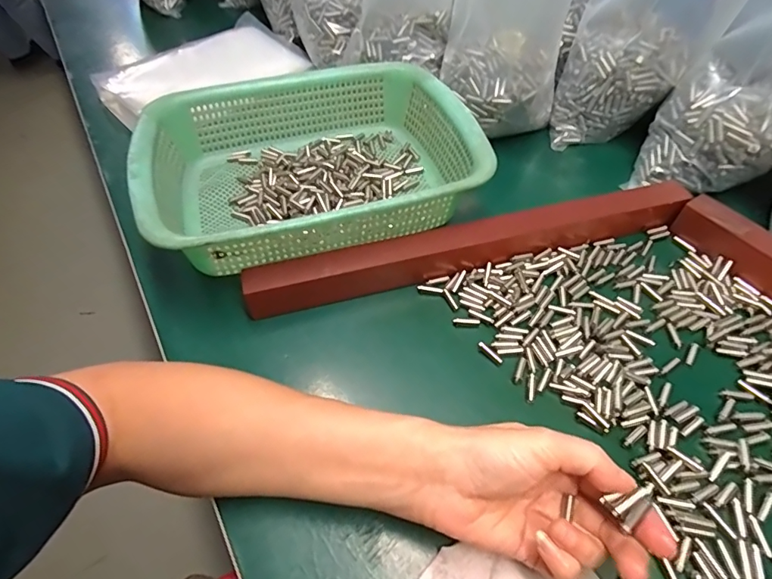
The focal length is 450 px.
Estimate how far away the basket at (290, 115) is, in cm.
43.0
